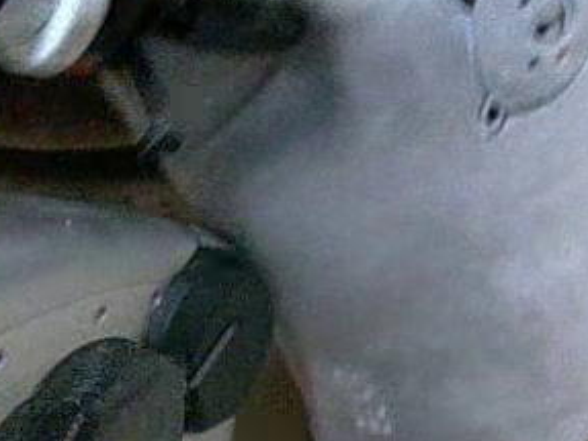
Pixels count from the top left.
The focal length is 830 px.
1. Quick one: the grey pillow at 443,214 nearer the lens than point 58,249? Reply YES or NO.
NO
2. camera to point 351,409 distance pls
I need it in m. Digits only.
0.502
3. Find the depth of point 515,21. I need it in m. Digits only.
0.371
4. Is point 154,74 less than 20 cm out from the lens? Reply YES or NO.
NO
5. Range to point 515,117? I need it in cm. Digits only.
39.6
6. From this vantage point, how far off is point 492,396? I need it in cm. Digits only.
50.7
